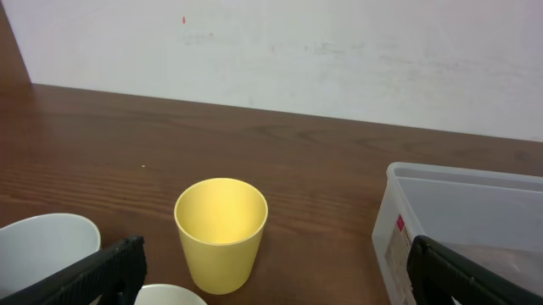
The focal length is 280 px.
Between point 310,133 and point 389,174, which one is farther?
point 310,133

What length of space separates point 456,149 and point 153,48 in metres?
0.642

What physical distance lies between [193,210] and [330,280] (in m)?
0.150

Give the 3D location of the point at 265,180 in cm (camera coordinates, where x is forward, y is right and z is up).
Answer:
(39.8, -1.2, -3.9)

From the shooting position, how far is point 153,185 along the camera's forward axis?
14.22 inches

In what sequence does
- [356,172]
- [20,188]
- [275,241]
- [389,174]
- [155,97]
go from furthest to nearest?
[155,97] → [356,172] → [20,188] → [275,241] → [389,174]

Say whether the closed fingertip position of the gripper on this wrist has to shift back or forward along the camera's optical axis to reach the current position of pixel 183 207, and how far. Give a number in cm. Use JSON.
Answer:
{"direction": "forward", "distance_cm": 13.8}

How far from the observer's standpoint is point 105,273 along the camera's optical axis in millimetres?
75

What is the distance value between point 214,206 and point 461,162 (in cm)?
47.4

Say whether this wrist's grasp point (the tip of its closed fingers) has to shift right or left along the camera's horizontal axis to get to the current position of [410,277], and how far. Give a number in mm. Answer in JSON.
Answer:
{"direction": "right", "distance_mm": 48}

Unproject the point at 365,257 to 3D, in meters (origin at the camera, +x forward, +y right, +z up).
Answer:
(0.301, 0.101, -0.114)

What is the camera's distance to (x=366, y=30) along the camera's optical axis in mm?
510

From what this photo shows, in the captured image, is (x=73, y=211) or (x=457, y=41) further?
(x=457, y=41)

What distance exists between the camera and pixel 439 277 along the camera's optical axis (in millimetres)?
75

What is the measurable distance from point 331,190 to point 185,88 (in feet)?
1.270

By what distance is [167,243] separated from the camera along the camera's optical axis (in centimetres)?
28.8

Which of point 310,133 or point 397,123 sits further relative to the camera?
point 397,123

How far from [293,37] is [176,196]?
1.193ft

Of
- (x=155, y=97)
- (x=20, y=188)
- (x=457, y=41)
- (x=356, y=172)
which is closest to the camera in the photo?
(x=20, y=188)

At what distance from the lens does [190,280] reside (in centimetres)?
25.6

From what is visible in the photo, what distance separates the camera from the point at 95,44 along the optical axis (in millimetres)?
554

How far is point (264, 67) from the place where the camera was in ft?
1.825

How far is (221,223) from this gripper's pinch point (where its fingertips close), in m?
0.187

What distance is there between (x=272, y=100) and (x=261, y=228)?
16.44 inches

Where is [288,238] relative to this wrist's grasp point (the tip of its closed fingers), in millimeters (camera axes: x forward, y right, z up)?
(217, 18, -63)

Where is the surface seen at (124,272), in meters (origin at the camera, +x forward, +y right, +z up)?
(0.084, -0.046, -0.037)

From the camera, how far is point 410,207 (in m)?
0.232
